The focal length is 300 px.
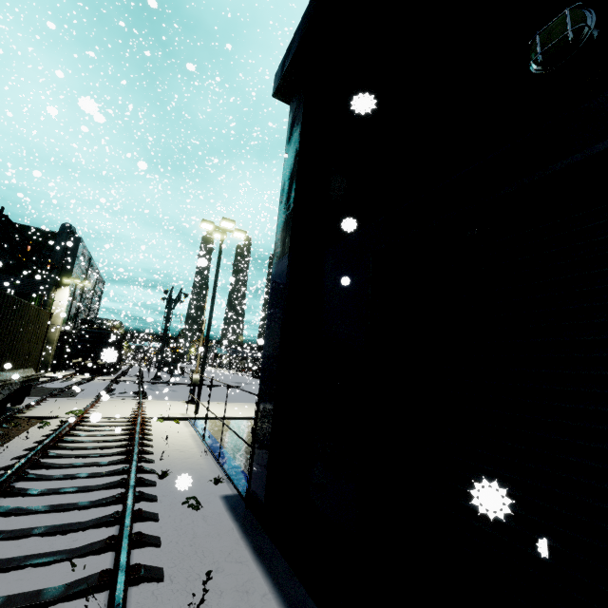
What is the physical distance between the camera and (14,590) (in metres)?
3.32

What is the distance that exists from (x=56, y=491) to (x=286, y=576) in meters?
4.62

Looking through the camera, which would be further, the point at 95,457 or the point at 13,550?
the point at 95,457

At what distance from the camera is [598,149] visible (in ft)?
7.62

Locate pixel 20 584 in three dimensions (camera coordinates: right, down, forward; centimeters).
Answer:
(-319, 316, 342)

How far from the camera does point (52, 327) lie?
31844 mm

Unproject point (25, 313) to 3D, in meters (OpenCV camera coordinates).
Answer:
(-9.85, 0.35, 10.74)

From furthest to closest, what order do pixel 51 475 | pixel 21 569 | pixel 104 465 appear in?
1. pixel 104 465
2. pixel 51 475
3. pixel 21 569

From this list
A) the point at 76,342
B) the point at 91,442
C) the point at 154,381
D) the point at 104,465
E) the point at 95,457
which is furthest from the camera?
the point at 76,342

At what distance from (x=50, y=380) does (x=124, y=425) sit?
62.9 ft

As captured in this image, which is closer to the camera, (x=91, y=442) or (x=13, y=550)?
(x=13, y=550)

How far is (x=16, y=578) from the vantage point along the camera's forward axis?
3.51 meters

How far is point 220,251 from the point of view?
54.1 ft

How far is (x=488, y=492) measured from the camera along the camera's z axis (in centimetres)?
161

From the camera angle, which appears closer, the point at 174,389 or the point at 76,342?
the point at 174,389

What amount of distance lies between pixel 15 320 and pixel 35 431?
371cm

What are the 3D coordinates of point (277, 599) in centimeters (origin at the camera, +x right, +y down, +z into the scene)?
(-31, 356, 365)

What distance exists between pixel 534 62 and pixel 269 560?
6.60 meters

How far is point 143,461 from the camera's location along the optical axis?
7578 millimetres

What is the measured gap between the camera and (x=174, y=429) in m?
11.9

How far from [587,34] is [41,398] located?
67.0ft

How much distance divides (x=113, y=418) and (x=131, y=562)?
407 inches

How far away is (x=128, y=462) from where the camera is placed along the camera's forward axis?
24.4 ft
